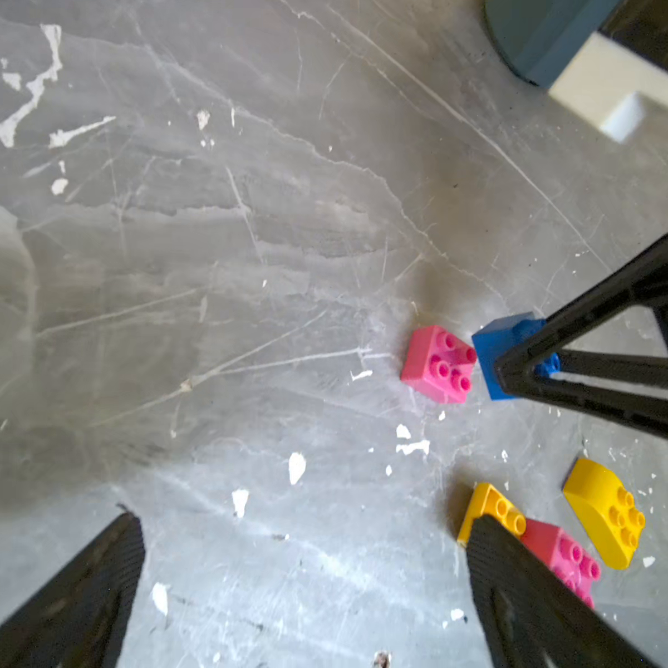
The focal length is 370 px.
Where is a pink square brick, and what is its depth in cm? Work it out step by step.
Pixel: (439, 363)
Opposite edges: (407, 355), (470, 373)
Size in the image = √((470 − 407)² + (373 − 355)²) = 66 px
Actual size ≈ 3.6 cm
Depth = focal length × actual size ÷ size in the image = 370 × 3.6 ÷ 66 = 20.2 cm
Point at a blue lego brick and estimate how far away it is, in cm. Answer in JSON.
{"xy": [514, 328], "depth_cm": 17.3}
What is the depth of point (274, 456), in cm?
17.3
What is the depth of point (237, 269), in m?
0.182
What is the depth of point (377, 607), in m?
0.182
